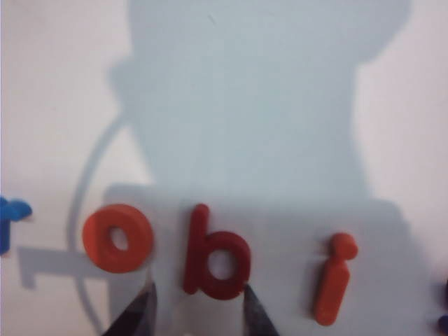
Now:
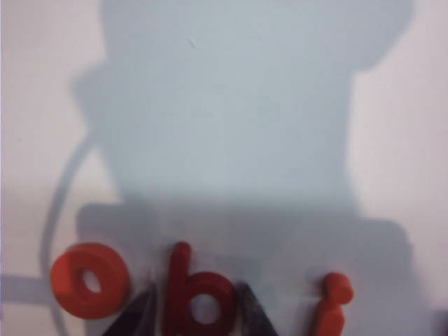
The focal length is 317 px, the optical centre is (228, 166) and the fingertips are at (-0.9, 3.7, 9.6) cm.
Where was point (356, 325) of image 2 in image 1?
[360, 279]
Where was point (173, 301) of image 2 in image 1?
[193, 256]
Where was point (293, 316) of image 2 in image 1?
[303, 271]
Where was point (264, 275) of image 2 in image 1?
[276, 235]
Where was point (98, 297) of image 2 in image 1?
[125, 253]
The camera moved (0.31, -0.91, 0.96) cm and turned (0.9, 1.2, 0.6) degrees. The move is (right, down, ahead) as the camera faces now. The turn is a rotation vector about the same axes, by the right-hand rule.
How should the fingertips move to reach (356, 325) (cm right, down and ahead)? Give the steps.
In image 1: (360, 279)
Lens distortion: small
Corrected for the turn = (360, 279) rotated by (-0.9, -1.2, -0.6) degrees = (354, 282)
Shift in y = 282 - 325 = -43 px
Pixels from centre = 282 - 166 = 116 px
Depth = (focal length * move down - pixels from centre * move ahead) / shift = (317 * (-0.91) - 116 * 0.96) / (-43) = (-288.47 - 111.36) / (-43) = -399.83 / (-43) = 9.3 cm
Right of the camera = (x - centre x) * depth / focal length = (356 - 228) * 9.3 / 317 = 3.8 cm
Down from the camera = (y - centre y) * depth / focal length = (325 - 166) * 9.3 / 317 = 4.7 cm
Offset = (right, down, depth) - fingertips = (3.8, 4.7, 9.3) - (-0.9, 3.7, 9.6) = (4.7, 1.0, -0.3) cm
Between the fingers? maybe
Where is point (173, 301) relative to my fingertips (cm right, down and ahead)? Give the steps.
In image 1: (193, 256)
Lens distortion: small
Corrected for the turn = (193, 256) rotated by (-0.9, -1.2, -0.6) degrees = (187, 262)
Shift in y = 262 - 301 = -39 px
Pixels from centre = 262 - 166 = 96 px
Depth = (focal length * move down - pixels from centre * move ahead) / shift = (317 * (-0.91) - 96 * 0.96) / (-39) = (-288.47 - 92.16) / (-39) = -380.63 / (-39) = 9.8 cm
Right of the camera = (x - centre x) * depth / focal length = (173 - 228) * 9.8 / 317 = -1.7 cm
Down from the camera = (y - centre y) * depth / focal length = (301 - 166) * 9.8 / 317 = 4.2 cm
Offset = (right, down, depth) - fingertips = (-1.7, 4.2, 9.8) - (-0.9, 3.7, 9.6) = (-0.8, 0.5, 0.2) cm
Between the fingers? yes
